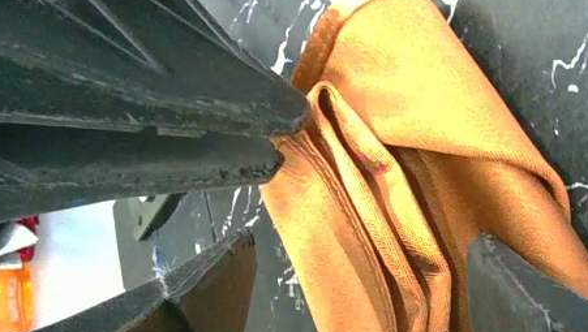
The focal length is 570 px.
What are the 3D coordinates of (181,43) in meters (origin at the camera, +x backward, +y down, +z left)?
(-0.137, -0.028, 0.025)

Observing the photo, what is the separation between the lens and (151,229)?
1.175ft

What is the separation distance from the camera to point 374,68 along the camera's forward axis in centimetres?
15.7

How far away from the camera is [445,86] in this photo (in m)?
0.141

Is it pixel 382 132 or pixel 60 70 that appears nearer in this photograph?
pixel 60 70

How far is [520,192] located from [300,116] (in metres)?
0.056

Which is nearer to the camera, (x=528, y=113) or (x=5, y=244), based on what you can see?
(x=528, y=113)

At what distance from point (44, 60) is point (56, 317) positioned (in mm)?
496

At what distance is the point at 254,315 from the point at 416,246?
0.122 m

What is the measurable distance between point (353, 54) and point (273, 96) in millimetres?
37

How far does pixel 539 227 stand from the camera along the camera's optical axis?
124 mm

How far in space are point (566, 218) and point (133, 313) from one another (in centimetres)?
9.6

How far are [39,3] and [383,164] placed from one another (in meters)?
0.087

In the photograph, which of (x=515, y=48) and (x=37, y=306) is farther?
(x=37, y=306)

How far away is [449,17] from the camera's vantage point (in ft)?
0.553

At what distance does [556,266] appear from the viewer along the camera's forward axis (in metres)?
0.120

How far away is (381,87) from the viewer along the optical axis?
0.155 meters

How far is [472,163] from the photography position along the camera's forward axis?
13.7 centimetres

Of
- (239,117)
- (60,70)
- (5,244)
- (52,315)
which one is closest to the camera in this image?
(60,70)

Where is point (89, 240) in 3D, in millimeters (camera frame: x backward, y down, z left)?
(-474, 59, 158)

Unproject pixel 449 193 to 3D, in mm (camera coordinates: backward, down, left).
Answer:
(-148, 7, -42)

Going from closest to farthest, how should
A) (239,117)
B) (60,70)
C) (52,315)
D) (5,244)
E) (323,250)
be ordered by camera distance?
1. (60,70)
2. (239,117)
3. (323,250)
4. (52,315)
5. (5,244)

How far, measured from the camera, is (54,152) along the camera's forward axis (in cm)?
13.6
